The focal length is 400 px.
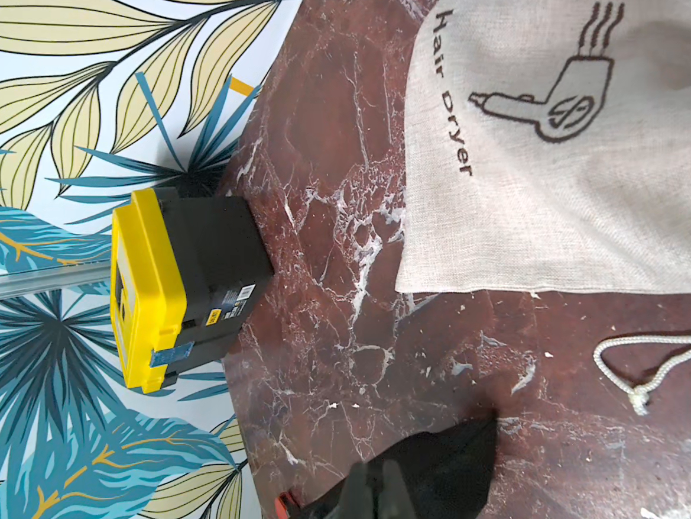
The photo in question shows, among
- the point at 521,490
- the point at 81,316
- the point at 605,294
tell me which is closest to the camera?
the point at 605,294

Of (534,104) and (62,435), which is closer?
(534,104)

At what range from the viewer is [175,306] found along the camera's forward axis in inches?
20.07

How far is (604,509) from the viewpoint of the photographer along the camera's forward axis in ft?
0.84

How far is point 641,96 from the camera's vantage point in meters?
0.14

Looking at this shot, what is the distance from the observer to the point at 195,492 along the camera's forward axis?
829 millimetres

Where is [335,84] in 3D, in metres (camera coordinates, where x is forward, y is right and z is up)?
(0.421, -0.009, 0.171)

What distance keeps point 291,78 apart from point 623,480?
48.1cm

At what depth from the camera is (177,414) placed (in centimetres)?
86.6

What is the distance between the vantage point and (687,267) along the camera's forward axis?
0.14 m

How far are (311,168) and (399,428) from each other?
29.2 centimetres

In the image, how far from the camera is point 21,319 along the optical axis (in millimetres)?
808

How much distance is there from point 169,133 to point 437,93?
49.3cm

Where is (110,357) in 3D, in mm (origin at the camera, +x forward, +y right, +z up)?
(851, -476, -187)

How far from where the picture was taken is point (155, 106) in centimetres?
55.2

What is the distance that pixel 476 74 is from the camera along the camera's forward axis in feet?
0.64

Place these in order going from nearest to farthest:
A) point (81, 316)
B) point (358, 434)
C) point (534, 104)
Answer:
point (534, 104), point (358, 434), point (81, 316)

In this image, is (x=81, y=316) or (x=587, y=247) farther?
(x=81, y=316)

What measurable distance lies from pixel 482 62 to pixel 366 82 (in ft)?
0.67

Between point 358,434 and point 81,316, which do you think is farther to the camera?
point 81,316

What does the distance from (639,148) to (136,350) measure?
646mm

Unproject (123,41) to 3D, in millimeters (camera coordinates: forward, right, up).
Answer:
(458, -244, 225)

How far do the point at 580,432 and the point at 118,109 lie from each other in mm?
606
